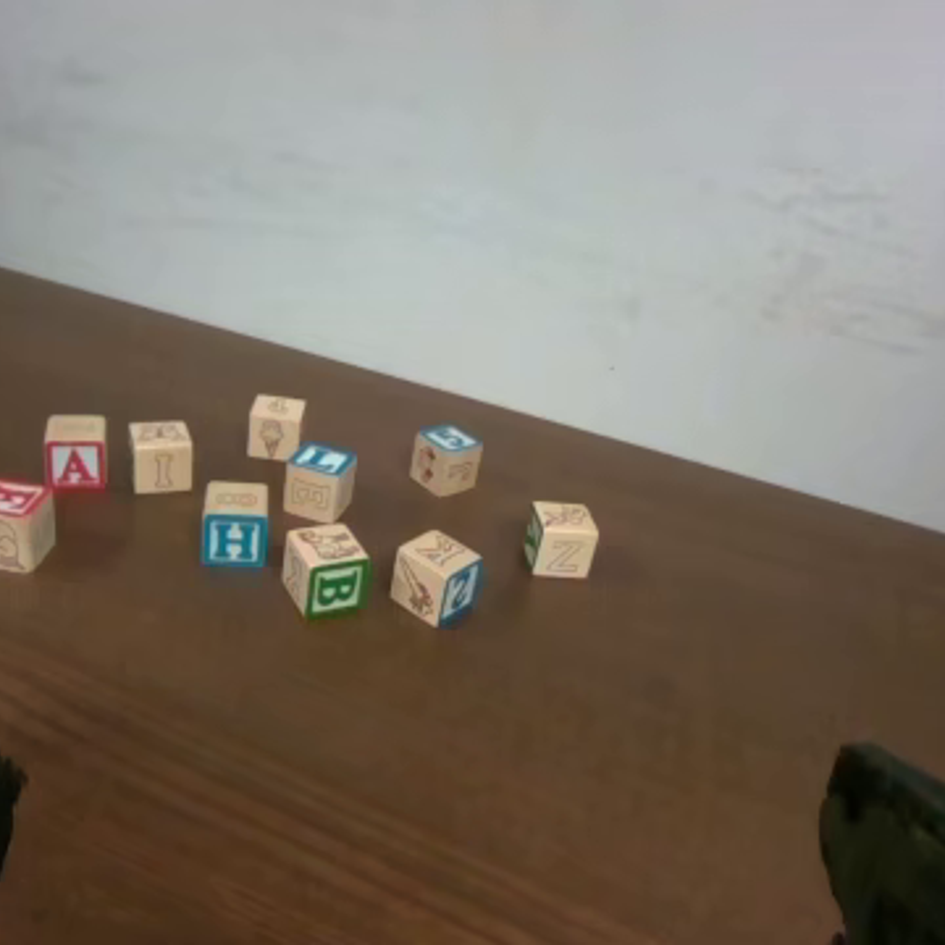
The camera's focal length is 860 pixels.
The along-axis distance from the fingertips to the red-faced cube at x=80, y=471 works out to 0.34 m.
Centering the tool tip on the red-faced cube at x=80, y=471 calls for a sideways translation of 0.18 m left.
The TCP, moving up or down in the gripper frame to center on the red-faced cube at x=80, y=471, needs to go 0.12 m down.
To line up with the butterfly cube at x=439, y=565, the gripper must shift right.
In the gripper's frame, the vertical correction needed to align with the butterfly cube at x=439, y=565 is 0.13 m down.
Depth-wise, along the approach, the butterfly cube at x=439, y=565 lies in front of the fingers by 0.27 m.
